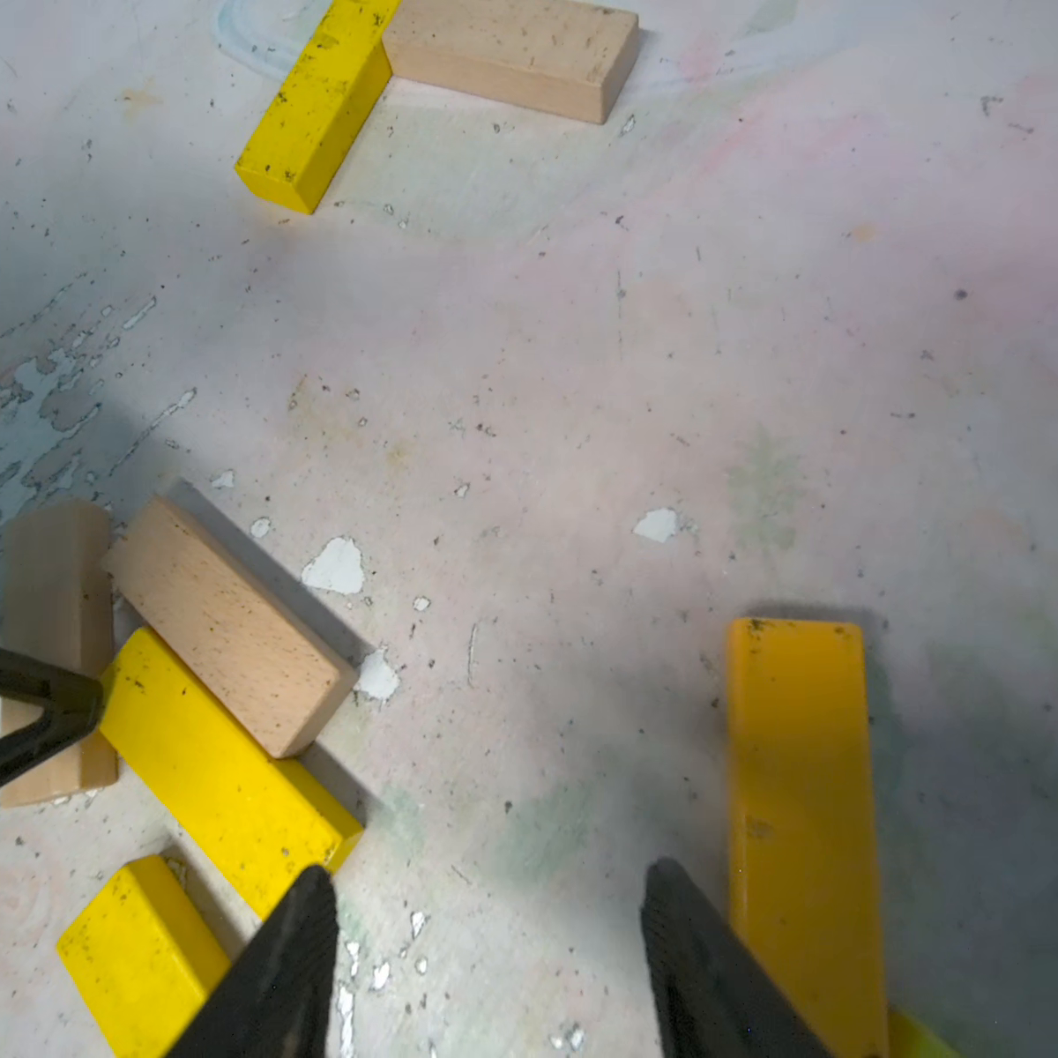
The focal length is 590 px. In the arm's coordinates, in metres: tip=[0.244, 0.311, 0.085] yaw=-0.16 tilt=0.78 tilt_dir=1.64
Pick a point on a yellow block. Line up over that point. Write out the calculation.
Yellow block: pixel (251, 806)
Spot straight below the gripper: (533, 826)
Offset right in the picture ≈ -0.075 m
Offset up in the picture ≈ 0.003 m
Picture right, in the arm's axes = (cos(yaw), sin(yaw)) = (cos(-0.16), sin(-0.16)) = (0.987, -0.159)
Picture up, in the arm's axes = (-sin(yaw), cos(yaw)) = (0.159, 0.987)
Move = offset right × picture right + offset up × picture up = -0.075 × (0.987, -0.159) + 0.003 × (0.159, 0.987) = (-0.074, 0.015) m
Goal = tip + move = (0.244, 0.311) + (-0.074, 0.015) = (0.170, 0.326) m
Length of the move = √((-0.074)² + 0.015²) = 0.076 m
Lined up to begin with (within 0.02 m)? 0.076 ≥ 0.02, so no
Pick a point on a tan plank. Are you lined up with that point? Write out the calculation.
Tan plank: pixel (251, 651)
Spot straight below the gripper: (533, 826)
Offset right in the picture ≈ -0.081 m
Offset up in the picture ≈ 0.043 m
Picture right, in the arm's axes = (cos(yaw), sin(yaw)) = (cos(-0.16), sin(-0.16)) = (0.987, -0.159)
Picture up, in the arm's axes = (-sin(yaw), cos(yaw)) = (0.159, 0.987)
Move = offset right × picture right + offset up × picture up = -0.081 × (0.987, -0.159) + 0.043 × (0.159, 0.987) = (-0.073, 0.055) m
Goal = tip + move = (0.244, 0.311) + (-0.073, 0.055) = (0.171, 0.366) m
Length of the move = √((-0.073)² + 0.055²) = 0.091 m
Lined up (within 0.02 m)? 0.091 ≥ 0.02, so no
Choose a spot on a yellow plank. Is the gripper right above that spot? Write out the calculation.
Yellow plank: pixel (145, 964)
Spot straight below the gripper: (533, 826)
Offset right in the picture ≈ -0.104 m
Offset up in the picture ≈ -0.035 m
Picture right, in the arm's axes = (cos(yaw), sin(yaw)) = (cos(-0.16), sin(-0.16)) = (0.987, -0.159)
Picture up, in the arm's axes = (-sin(yaw), cos(yaw)) = (0.159, 0.987)
Move = offset right × picture right + offset up × picture up = -0.104 × (0.987, -0.159) + (-0.035) × (0.159, 0.987) = (-0.108, -0.018) m
Goal = tip + move = (0.244, 0.311) + (-0.108, -0.018) = (0.136, 0.293) m
Length of the move = √((-0.108)² + (-0.018)²) = 0.109 m
Lined up (within 0.02 m)? 0.109 ≥ 0.02, so no
